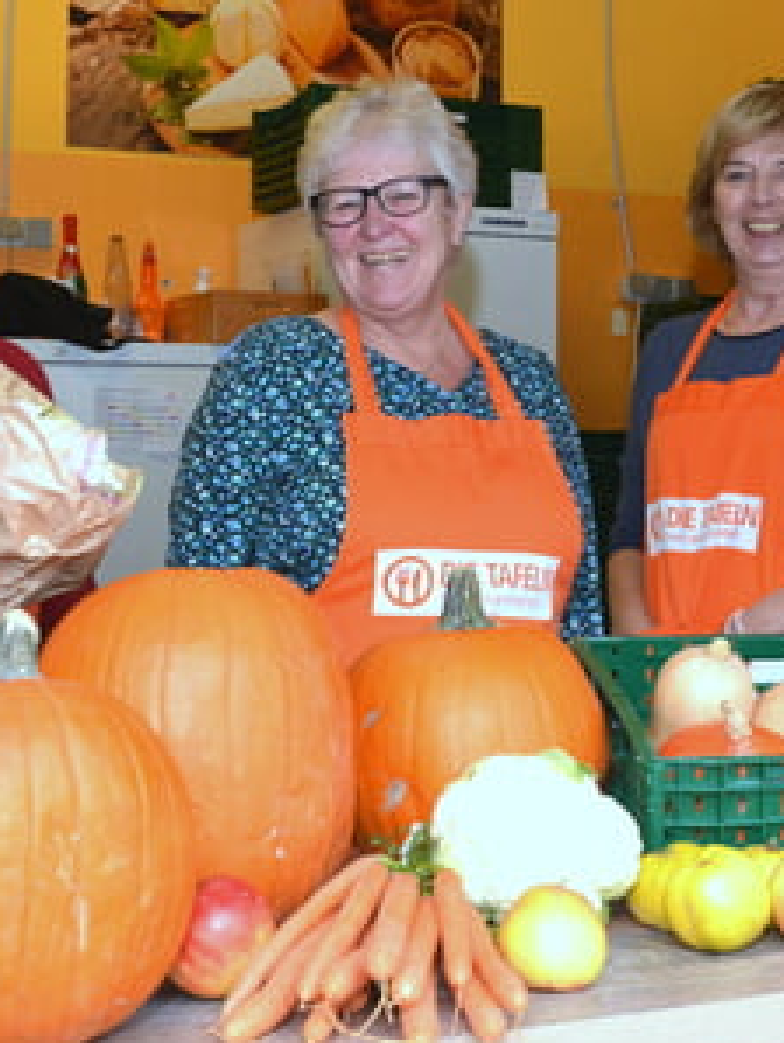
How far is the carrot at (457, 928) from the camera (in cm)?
106.8
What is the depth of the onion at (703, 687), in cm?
142.0
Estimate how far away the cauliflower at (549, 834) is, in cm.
116.8
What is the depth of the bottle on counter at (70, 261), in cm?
447.7
